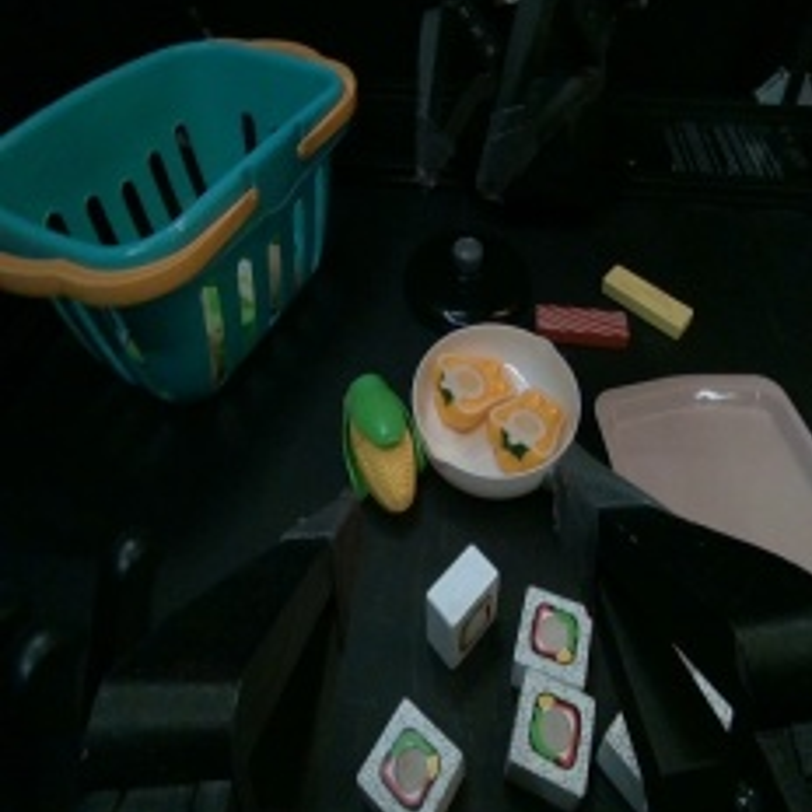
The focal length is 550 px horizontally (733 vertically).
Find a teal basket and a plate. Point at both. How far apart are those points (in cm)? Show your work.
Teal basket: pixel (176, 194), depth ≈ 55.4 cm
Plate: pixel (498, 400), depth ≈ 42.5 cm
Gap across the image ≈ 35.4 cm
Depth gap = 55.4 − 42.5 = 12.9 cm
Total distance = √(gap across the image² + depth gap²) = √(35.4² + 12.9²) = 37.7 cm
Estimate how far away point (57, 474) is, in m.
0.414
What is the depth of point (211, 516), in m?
0.391
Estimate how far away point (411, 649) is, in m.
0.334
